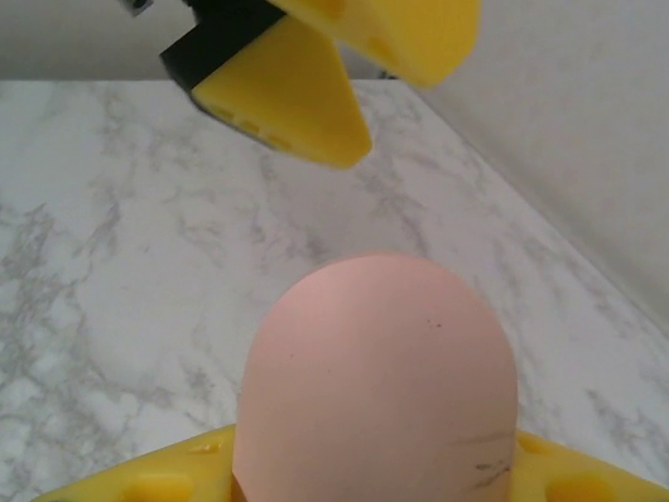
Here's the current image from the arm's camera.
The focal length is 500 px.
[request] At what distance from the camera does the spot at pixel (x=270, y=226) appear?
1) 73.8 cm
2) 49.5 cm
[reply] 2)
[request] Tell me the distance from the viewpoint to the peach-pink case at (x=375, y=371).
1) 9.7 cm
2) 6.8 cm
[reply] 2)
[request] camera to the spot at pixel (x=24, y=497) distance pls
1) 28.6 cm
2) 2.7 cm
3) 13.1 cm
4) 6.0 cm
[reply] 1)
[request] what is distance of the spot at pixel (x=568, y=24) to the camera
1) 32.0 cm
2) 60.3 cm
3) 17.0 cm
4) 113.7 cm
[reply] 2)
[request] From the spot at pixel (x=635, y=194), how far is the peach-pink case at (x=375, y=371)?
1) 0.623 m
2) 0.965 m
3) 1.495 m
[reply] 1)
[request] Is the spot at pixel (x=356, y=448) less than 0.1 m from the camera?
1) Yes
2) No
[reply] 1)
